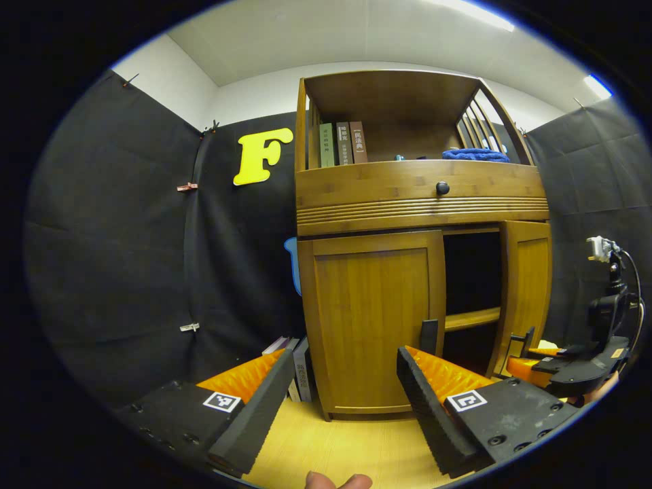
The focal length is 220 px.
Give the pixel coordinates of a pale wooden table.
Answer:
[346, 448]

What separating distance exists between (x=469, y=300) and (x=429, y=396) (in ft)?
1.906

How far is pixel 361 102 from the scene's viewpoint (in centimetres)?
61.9

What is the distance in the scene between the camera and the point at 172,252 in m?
0.777

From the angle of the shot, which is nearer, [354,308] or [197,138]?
[354,308]

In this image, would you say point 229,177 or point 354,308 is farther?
point 229,177

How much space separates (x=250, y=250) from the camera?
2.871 feet

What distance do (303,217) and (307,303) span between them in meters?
0.189

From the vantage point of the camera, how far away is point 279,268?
2.815 feet

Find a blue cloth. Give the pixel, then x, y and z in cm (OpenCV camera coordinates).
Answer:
(475, 155), at (36.7, -26.0, 40.8)

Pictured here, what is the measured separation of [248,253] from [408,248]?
27.24 inches

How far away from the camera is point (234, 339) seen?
2.823 ft

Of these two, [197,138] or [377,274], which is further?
[197,138]

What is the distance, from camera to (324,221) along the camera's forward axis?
405 mm

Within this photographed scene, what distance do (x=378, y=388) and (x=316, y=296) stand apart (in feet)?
0.982

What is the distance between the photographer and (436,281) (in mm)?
361

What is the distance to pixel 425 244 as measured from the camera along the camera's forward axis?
0.367m

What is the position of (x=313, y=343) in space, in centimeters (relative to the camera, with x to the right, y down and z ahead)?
(-3.0, 23.3, 41.0)

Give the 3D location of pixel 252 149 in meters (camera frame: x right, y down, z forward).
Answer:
(-0.361, -0.513, 0.912)
